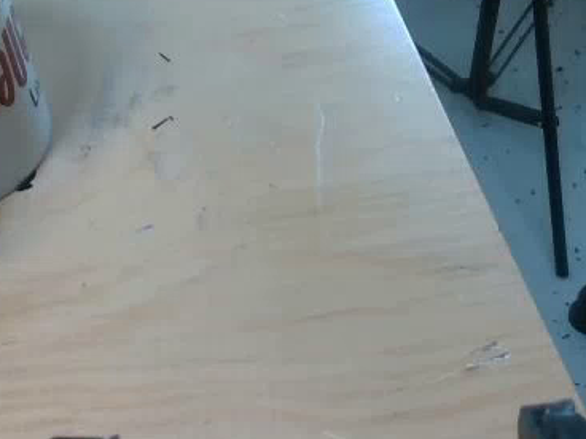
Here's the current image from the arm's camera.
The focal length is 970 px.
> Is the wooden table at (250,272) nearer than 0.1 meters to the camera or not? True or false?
False.
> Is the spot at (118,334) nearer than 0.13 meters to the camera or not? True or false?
False.
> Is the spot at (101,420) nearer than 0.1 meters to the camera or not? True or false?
False.
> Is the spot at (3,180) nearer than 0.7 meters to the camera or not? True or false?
True.
